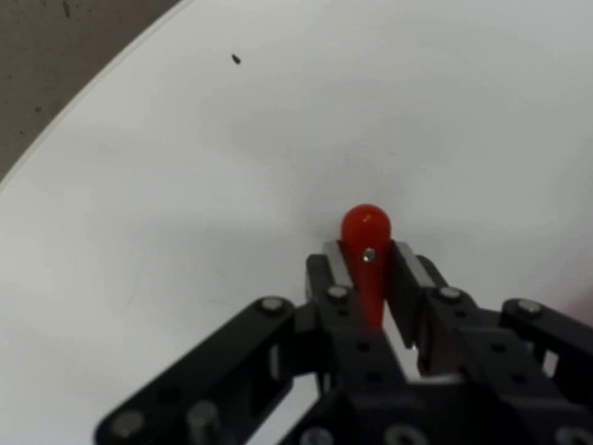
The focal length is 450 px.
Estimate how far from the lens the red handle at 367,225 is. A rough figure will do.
Roughly 6 in.
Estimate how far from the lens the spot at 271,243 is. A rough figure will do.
Roughly 7 in.
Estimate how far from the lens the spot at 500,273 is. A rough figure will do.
Roughly 8 in.
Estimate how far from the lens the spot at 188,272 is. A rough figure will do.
Roughly 7 in.
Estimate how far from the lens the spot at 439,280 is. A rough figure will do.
Roughly 6 in.
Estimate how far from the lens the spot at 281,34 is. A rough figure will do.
Roughly 7 in.
